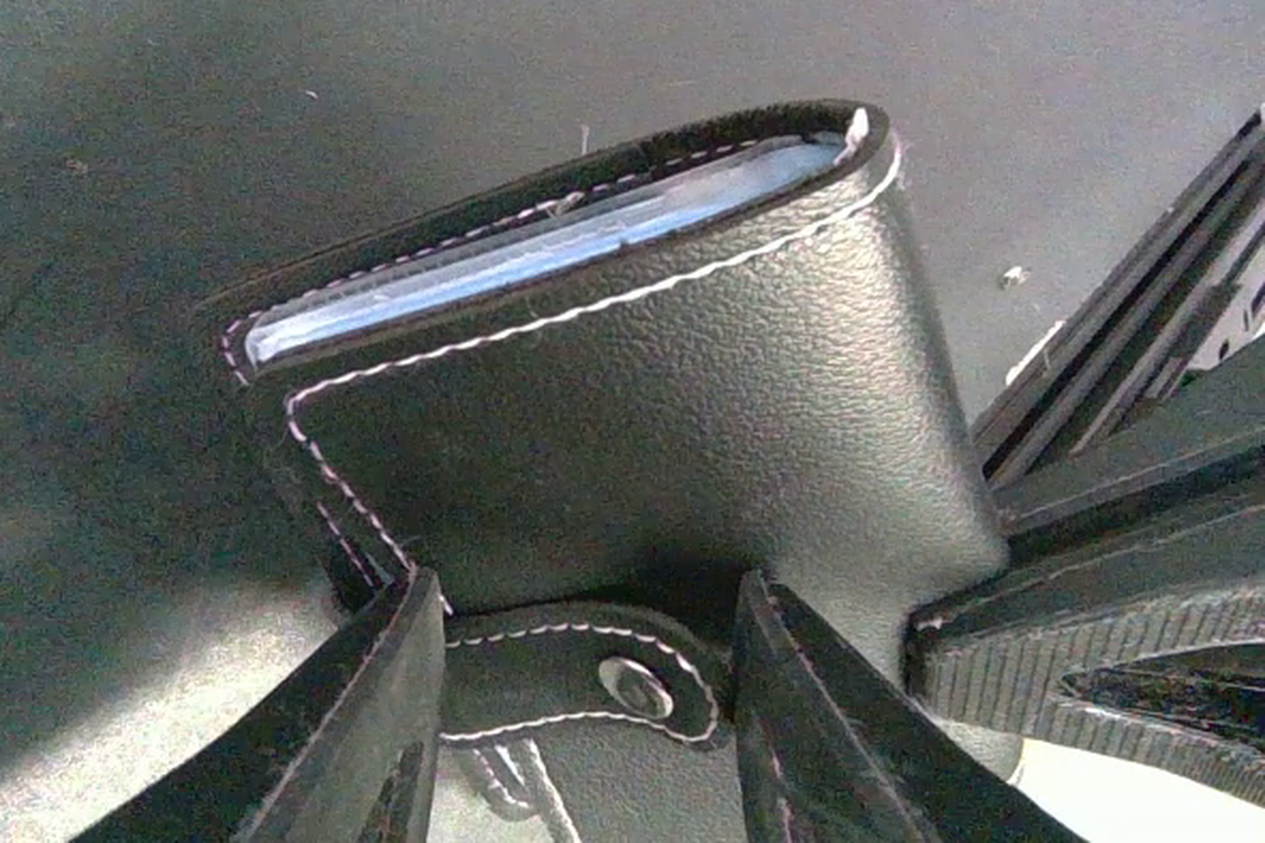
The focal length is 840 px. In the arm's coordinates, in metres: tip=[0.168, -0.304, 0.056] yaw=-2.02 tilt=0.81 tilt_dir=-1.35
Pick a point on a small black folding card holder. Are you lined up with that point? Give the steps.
Small black folding card holder: pixel (707, 437)
Spot straight below the gripper: (587, 626)
Offset right in the picture ~ -0.001 m
Offset up in the picture ~ 0.022 m
Picture right, in the arm's axes = (cos(yaw), sin(yaw)) = (cos(-2.02), sin(-2.02)) = (-0.434, -0.901)
Picture up, in the arm's axes = (-sin(yaw), cos(yaw)) = (0.901, -0.434)
Move = offset right * picture right + offset up * picture up = -0.001 * (-0.434, -0.901) + 0.022 * (0.901, -0.434) = (0.020, -0.009) m
New position = tip + move = (0.168, -0.304) + (0.020, -0.009) = (0.188, -0.313) m
Distance to move = sqrt(0.020**2 + (-0.009)**2) = 0.022 m
Lined up (within 0.02 m)? 0.022 >= 0.02, so no
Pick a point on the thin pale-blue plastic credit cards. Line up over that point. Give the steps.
Thin pale-blue plastic credit cards: pixel (538, 257)
Spot straight below the gripper: (587, 626)
Offset right in the picture ~ -0.015 m
Offset up in the picture ~ 0.040 m
Picture right, in the arm's axes = (cos(yaw), sin(yaw)) = (cos(-2.02), sin(-2.02)) = (-0.434, -0.901)
Picture up, in the arm's axes = (-sin(yaw), cos(yaw)) = (0.901, -0.434)
Move = offset right * picture right + offset up * picture up = -0.015 * (-0.434, -0.901) + 0.040 * (0.901, -0.434) = (0.043, -0.004) m
New position = tip + move = (0.168, -0.304) + (0.043, -0.004) = (0.211, -0.308) m
Distance to move = sqrt(0.043**2 + (-0.004)**2) = 0.043 m
Lined up to begin with (within 0.02 m)? 0.043 >= 0.02, so no
